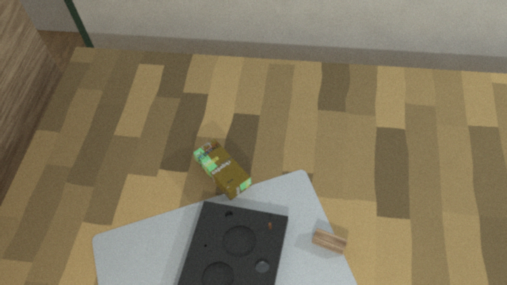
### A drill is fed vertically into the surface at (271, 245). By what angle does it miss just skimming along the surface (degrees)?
90 degrees

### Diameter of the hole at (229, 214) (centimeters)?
1.4 cm

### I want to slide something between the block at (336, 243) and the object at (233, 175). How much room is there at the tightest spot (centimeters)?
13.8 cm

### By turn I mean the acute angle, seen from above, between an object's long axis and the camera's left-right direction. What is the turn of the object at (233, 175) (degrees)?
52 degrees

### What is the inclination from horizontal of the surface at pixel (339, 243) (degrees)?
0 degrees

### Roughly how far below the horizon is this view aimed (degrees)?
56 degrees

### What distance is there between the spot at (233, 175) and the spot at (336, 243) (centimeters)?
20.4 cm

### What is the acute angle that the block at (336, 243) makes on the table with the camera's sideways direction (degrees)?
25 degrees

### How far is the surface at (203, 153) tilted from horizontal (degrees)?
0 degrees

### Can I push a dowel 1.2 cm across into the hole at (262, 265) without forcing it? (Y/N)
Y

